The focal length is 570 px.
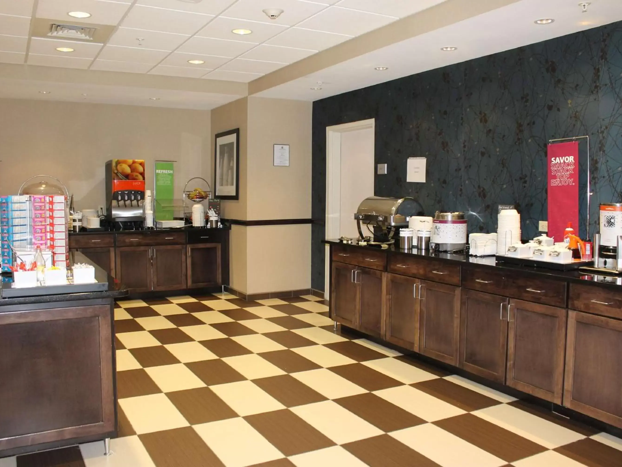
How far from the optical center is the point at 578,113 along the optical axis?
13.0 feet

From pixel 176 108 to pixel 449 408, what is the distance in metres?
5.79

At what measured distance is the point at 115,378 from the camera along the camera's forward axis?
3.03 meters

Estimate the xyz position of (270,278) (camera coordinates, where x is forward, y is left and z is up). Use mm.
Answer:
(7133, 501, -558)

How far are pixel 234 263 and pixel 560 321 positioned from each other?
15.1ft

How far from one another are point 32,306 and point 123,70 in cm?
397

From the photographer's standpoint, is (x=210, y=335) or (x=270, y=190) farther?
(x=270, y=190)

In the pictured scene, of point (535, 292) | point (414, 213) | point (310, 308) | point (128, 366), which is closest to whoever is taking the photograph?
point (535, 292)

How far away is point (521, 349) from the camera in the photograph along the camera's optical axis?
3651mm

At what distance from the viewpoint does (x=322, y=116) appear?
6.98m

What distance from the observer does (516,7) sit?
3397 millimetres

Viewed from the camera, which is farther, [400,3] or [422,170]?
[422,170]

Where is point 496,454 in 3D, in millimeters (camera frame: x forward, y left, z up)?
(3030, -979, -1165)

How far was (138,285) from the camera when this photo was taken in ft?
23.0

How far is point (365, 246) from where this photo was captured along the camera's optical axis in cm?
509

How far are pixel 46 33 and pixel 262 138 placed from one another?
2.81 meters

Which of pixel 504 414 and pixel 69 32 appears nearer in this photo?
pixel 504 414

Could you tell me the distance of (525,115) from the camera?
4.35m

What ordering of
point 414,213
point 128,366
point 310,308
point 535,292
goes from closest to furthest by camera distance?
point 535,292 < point 128,366 < point 414,213 < point 310,308

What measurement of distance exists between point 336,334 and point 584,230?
8.04 feet

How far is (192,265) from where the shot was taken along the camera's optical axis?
729 centimetres

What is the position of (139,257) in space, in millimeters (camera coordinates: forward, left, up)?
(7010, 2089, -294)

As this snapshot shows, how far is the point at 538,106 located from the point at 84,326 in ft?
11.3
